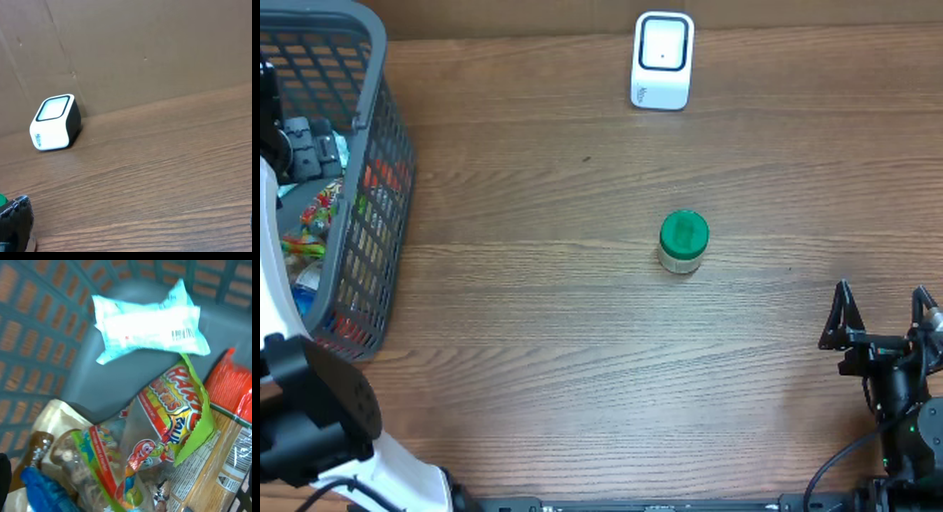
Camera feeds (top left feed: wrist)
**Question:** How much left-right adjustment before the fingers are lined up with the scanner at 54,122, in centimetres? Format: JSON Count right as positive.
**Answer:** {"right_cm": -19.0}

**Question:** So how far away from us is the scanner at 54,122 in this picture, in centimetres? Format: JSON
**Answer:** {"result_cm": 49.1}

